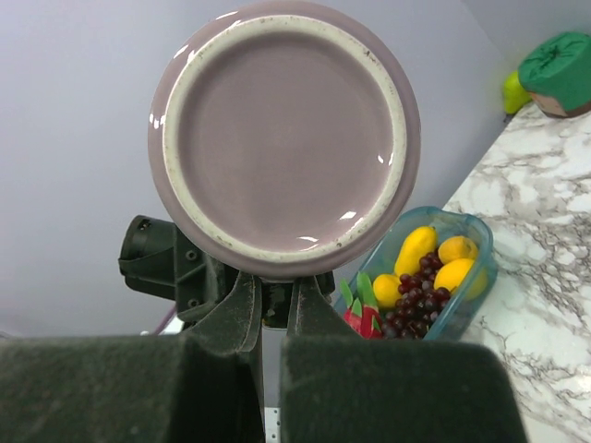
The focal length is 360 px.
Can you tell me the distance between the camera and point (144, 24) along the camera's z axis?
602 mm

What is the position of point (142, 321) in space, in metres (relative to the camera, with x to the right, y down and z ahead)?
(-0.312, 0.197, 0.725)

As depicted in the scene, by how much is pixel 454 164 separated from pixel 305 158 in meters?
0.812

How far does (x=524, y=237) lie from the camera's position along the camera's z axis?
23.50 inches

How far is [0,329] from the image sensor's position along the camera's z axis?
0.659 metres

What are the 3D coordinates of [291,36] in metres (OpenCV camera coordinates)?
(-0.002, -0.050, 0.096)

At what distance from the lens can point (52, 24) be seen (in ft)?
1.854

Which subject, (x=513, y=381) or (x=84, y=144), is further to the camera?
(x=84, y=144)

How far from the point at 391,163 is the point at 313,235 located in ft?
0.099

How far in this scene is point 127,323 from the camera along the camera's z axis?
0.718 metres

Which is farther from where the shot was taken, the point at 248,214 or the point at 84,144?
the point at 84,144

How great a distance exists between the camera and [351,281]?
0.763 meters

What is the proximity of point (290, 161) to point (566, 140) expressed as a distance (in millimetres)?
737

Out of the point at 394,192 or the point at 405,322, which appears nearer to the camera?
the point at 394,192

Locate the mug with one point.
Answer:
(284, 138)

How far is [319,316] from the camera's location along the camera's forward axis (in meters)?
0.089

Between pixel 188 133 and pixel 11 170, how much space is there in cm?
67.5

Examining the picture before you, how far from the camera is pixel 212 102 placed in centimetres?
10.0
